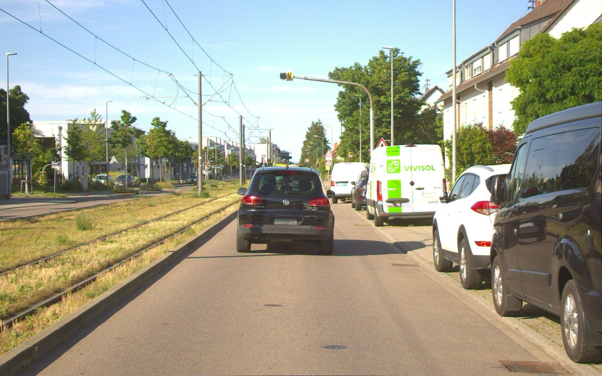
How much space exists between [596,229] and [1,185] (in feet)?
187

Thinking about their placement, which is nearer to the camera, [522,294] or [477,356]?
[477,356]

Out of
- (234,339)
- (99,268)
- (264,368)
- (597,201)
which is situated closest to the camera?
(597,201)

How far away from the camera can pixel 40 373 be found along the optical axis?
809cm

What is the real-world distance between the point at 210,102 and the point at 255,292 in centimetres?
4819

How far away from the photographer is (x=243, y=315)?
1158cm

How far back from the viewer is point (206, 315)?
37.2 ft

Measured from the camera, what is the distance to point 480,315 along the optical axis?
12.0m

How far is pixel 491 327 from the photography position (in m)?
11.1

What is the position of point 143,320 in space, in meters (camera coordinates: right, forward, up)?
(-1.59, 11.04, -1.39)

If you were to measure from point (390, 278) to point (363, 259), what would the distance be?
11.4 ft

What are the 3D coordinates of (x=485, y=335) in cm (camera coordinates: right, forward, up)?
(182, 1051, -147)

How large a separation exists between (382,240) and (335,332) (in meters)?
14.4

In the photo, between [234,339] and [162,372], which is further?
[234,339]

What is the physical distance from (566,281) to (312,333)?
2548 mm

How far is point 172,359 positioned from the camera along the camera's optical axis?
884cm

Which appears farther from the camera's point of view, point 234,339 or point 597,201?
point 234,339

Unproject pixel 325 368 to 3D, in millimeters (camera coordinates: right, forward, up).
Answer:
(210, 8449, -1445)

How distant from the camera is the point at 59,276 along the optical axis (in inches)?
603

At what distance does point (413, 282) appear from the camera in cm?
1556

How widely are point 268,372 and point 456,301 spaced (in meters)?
5.54

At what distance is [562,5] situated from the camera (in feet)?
214

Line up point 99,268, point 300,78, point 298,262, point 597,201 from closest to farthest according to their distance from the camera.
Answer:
point 597,201 < point 99,268 < point 298,262 < point 300,78
